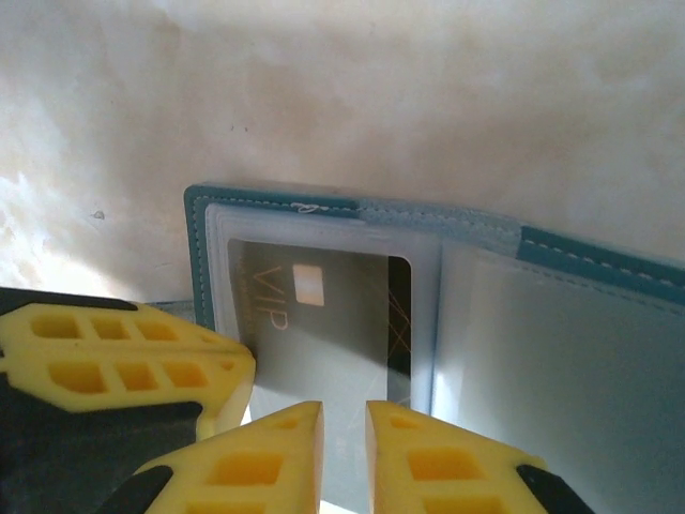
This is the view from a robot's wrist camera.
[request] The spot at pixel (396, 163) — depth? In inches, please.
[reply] 4.0in
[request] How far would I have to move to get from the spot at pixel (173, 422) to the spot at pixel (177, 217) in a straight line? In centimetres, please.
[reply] 7.5cm
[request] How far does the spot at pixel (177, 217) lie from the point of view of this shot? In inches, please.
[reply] 5.5in
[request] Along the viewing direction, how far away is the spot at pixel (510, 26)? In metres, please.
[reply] 0.084m
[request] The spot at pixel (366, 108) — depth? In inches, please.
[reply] 4.0in
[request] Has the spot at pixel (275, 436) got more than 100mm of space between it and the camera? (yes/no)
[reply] no
